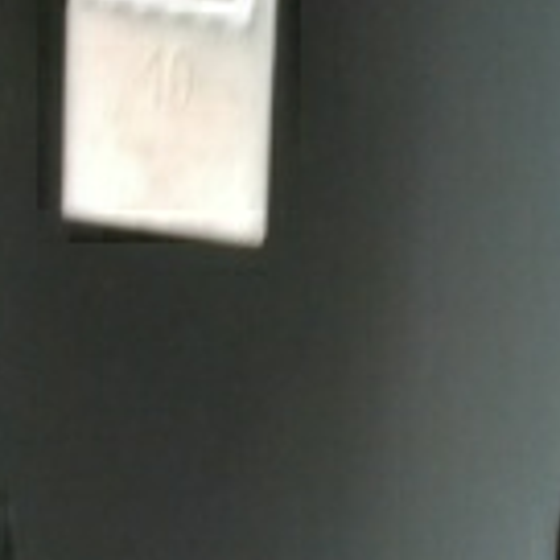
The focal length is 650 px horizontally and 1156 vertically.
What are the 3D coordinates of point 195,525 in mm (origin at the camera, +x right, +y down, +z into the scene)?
(-17, 28, 133)

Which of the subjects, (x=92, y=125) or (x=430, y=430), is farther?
(x=430, y=430)

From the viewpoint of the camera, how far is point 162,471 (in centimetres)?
13.1

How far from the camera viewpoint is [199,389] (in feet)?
0.427

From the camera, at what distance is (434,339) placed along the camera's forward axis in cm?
13.2

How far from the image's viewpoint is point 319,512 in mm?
134

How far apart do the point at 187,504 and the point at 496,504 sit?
0.204ft

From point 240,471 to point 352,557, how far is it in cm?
2.5

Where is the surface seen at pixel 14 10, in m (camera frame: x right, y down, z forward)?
(-0.051, -0.029, 0.120)

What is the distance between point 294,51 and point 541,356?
6.0cm

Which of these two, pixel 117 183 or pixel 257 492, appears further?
pixel 257 492

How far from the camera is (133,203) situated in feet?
0.310

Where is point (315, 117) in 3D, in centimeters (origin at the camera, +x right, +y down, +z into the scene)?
(0.7, -1.8, 12.6)

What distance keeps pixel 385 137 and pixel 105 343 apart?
60 millimetres

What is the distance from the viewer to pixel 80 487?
0.131 metres

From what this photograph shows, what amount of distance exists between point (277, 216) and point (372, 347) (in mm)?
24

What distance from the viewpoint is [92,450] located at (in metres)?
0.130

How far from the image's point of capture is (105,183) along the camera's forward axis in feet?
0.308

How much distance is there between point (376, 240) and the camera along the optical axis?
129 mm

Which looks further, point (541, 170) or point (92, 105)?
point (541, 170)

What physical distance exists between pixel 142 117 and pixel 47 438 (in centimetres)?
5.4
